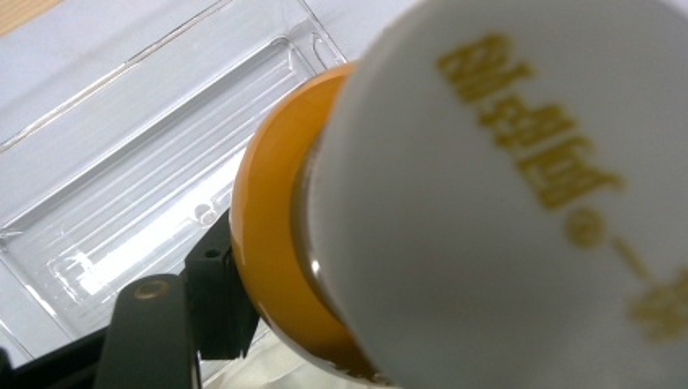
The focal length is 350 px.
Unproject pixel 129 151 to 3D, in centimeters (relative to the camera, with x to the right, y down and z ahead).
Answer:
(-15.4, -3.1, 25.0)

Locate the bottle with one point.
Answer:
(453,201)

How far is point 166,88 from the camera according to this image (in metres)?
0.251

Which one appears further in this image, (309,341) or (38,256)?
(38,256)

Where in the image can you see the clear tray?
[138,162]

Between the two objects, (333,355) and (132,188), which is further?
(132,188)

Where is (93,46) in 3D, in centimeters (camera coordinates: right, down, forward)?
(-17.7, -10.5, 24.6)

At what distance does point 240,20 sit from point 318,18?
0.057 metres

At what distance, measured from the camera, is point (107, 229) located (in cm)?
25.0

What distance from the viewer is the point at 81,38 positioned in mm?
246

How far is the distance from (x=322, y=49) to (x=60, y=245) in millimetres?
235

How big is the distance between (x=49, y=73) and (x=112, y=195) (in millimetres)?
94

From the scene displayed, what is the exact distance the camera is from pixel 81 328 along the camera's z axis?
252 mm

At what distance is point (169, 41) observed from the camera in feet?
0.824

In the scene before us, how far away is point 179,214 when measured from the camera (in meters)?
0.255

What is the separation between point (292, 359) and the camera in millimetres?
186

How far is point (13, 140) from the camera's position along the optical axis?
24.4 centimetres

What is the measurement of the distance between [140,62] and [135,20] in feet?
0.098

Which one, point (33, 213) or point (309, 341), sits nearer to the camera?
point (309, 341)
